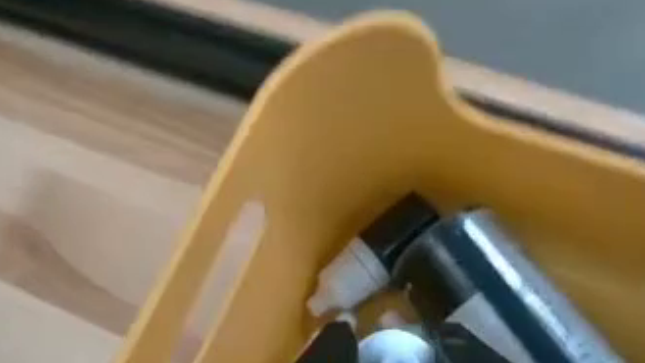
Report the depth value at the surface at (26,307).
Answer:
215mm.
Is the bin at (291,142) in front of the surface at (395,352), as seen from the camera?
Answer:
No.
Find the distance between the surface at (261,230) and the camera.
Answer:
155mm.
